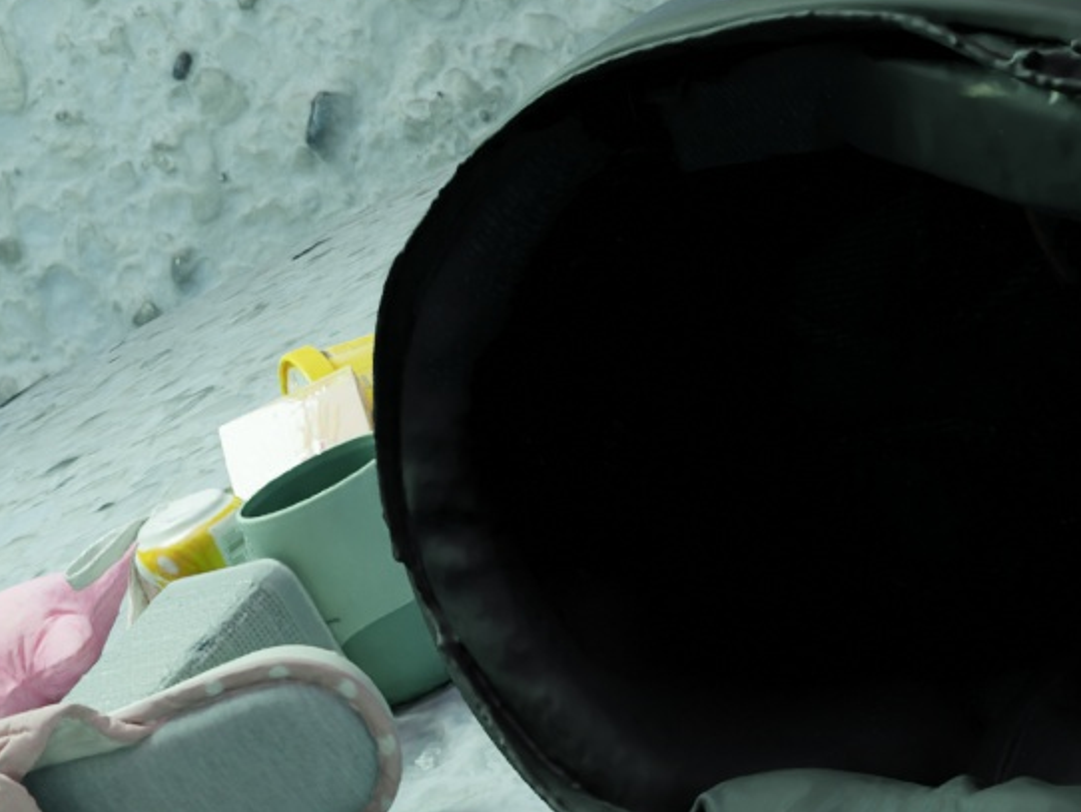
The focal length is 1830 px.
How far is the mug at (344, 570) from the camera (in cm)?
84.3
